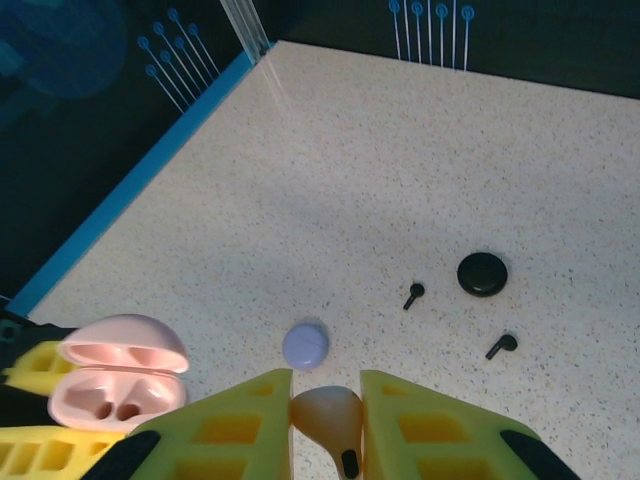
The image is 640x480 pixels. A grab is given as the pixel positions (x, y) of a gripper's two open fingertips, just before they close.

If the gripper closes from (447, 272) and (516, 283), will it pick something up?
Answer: Yes

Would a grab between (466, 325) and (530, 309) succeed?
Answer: No

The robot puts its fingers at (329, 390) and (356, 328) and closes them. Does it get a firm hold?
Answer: No

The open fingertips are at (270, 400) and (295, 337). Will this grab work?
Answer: No

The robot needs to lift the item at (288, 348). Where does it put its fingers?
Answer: [[285, 373], [327, 323]]

